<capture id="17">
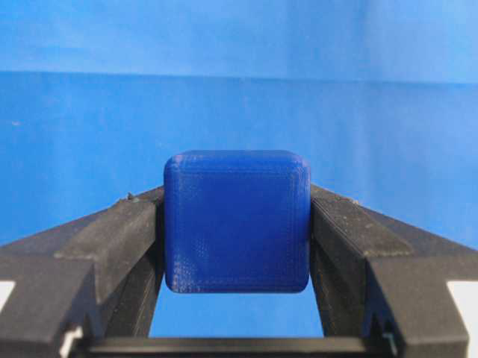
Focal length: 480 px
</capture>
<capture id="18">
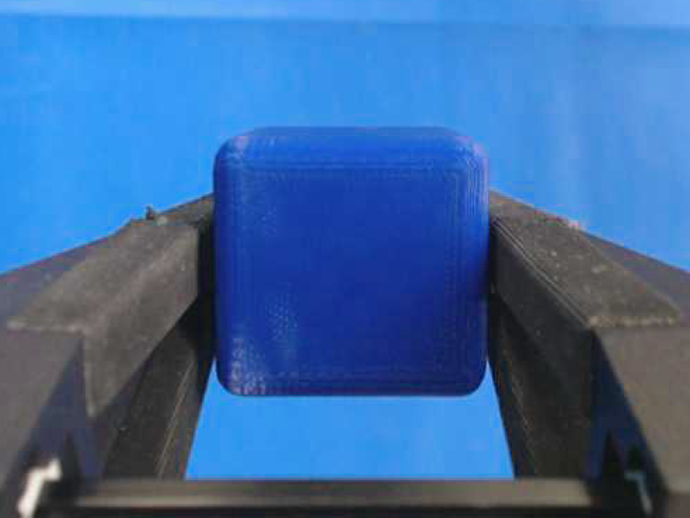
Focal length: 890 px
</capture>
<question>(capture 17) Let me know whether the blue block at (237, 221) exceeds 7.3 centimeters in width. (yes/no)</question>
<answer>no</answer>
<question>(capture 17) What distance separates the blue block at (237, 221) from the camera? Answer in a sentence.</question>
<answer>The photo places the blue block at (237, 221) at a depth of 13.2 centimeters.</answer>
